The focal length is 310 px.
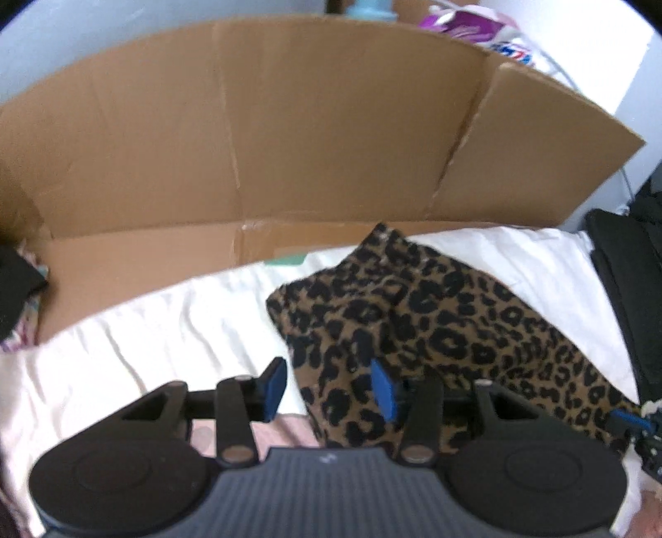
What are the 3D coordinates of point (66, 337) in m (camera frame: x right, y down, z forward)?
(-0.251, 0.044, 0.223)

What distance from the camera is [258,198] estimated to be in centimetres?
29.6

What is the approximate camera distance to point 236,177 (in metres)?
0.271

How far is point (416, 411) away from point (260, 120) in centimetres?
24.3

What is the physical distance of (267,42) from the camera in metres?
0.163

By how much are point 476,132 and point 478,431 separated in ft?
0.943

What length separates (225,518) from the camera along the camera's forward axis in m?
0.039

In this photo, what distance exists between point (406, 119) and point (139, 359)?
317mm

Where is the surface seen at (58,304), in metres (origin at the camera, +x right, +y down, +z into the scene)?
(-0.280, 0.011, 0.237)

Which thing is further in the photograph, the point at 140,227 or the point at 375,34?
the point at 140,227

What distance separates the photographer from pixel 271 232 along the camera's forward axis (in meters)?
0.303

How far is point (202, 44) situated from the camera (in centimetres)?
14.7

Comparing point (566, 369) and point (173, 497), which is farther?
point (566, 369)

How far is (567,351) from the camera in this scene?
0.210 m

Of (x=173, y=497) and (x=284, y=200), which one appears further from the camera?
(x=284, y=200)

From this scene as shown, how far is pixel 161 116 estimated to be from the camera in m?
0.194

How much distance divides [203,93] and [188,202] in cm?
12.1
